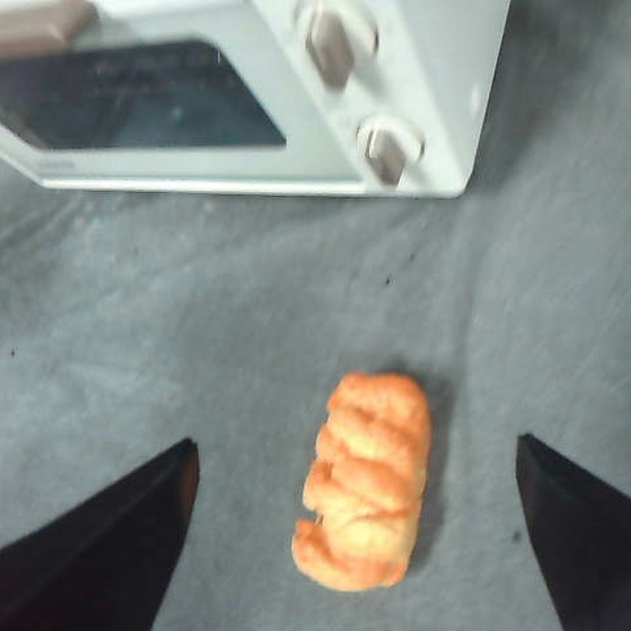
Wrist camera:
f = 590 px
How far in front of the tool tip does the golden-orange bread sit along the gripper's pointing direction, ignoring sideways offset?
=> I'd say 5.1 inches.
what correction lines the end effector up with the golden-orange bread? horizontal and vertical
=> Move 0.1 inches right and 4.1 inches down.
